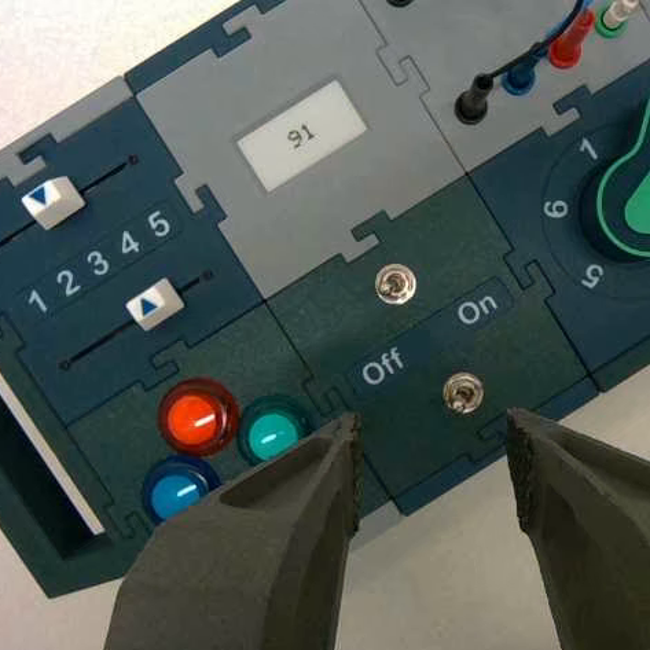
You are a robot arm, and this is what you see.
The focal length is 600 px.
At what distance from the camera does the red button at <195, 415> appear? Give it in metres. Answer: I'd say 0.244 metres.
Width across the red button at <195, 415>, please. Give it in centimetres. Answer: roughly 3.3 centimetres
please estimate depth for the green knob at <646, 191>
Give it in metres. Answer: The depth is 0.232 metres.
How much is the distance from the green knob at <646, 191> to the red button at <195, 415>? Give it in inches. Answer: The distance is about 7.9 inches.
